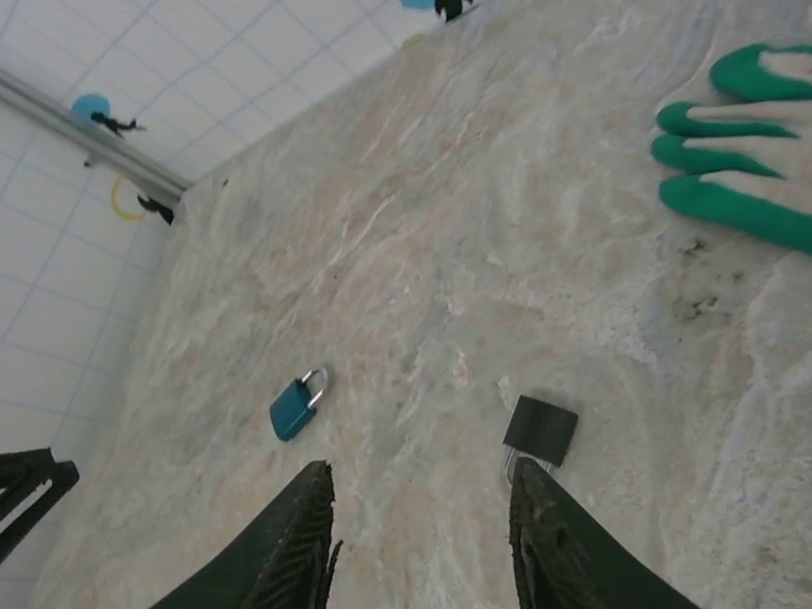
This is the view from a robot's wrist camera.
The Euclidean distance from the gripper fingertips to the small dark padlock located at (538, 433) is 17 cm.
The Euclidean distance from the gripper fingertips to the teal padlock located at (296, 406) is 30 cm.
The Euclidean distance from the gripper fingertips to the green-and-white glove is 23 cm.
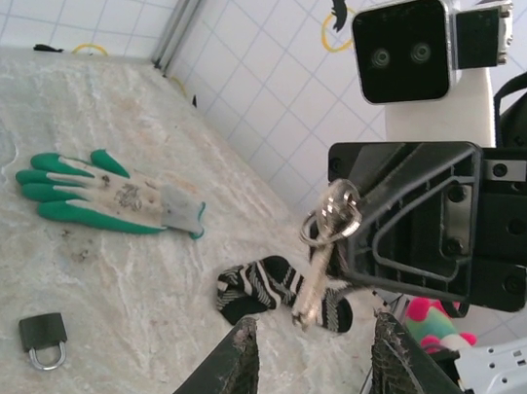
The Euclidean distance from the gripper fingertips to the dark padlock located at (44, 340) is 34 cm.
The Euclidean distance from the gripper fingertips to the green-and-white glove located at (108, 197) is 45 cm.
